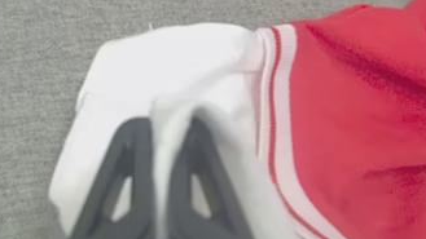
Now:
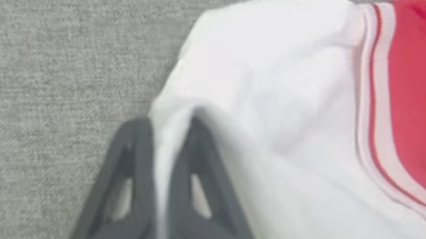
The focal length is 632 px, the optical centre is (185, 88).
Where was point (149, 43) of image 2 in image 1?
[44, 79]
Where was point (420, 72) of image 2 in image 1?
[319, 88]
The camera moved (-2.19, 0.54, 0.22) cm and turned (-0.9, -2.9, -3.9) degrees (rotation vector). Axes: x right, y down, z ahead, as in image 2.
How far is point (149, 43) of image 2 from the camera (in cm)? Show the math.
Same point in image 1: (44, 79)
Lens distortion: small
Without the rotation = (44, 79) rotated by (0.9, 2.9, 3.9) degrees = (78, 61)
Parallax in x = 78 − 149 = -71 px
Pixels from centre = 78 − 185 = -107 px
Depth = (focal length × move right − pixels from centre × move ahead) ÷ parallax = (632 × (-2.19) − (-107) × 0.22) ÷ (-71) = (-1384.08 − (-23.54)) ÷ (-71) = -1360.54 ÷ (-71) = 19.2 cm
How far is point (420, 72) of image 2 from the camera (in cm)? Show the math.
Same point in image 1: (319, 88)
Lens distortion: small
Without the rotation = (319, 88) rotated by (0.9, 2.9, 3.9) degrees = (353, 88)
Parallax in x = 353 − 420 = -67 px
Pixels from centre = 353 − 185 = 168 px
Depth = (focal length × move right − pixels from centre × move ahead) ÷ parallax = (632 × (-2.19) − 168 × 0.22) ÷ (-67) = (-1384.08 − 36.96) ÷ (-67) = -1421.04 ÷ (-67) = 21.2 cm
